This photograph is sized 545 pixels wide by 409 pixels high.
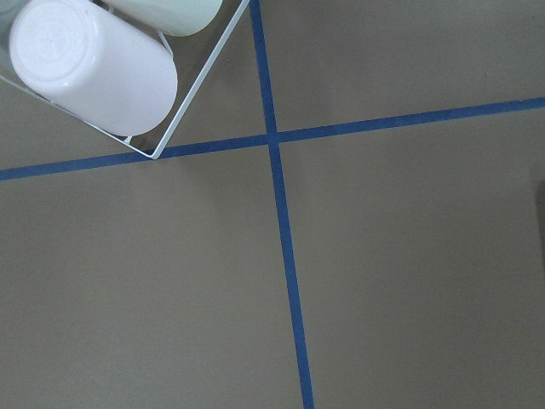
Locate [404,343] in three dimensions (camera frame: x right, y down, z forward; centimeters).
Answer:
(12.1, 12.7, 36.6)

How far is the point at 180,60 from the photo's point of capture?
1.222ft

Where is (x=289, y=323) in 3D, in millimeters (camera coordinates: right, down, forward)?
(16, 108, 368)

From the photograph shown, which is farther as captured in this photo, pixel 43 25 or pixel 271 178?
pixel 271 178

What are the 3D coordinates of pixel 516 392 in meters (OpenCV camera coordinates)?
(0.225, 0.172, 0.364)

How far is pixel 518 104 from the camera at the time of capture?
369 millimetres

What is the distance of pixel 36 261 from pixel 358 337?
1.015 feet

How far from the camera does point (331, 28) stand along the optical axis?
1.221 feet

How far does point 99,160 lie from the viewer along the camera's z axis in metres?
0.37

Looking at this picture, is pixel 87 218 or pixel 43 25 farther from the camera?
pixel 87 218

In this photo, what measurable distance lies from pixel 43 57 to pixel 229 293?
0.24 metres

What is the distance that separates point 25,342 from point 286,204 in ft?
0.91

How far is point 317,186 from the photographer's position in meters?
0.37

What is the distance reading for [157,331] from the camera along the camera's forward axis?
14.52 inches

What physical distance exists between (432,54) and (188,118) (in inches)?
9.29

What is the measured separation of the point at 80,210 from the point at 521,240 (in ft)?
1.35

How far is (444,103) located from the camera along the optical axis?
0.37 metres

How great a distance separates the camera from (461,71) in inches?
14.56

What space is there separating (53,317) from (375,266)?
0.30m

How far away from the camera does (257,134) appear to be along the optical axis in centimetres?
37.1
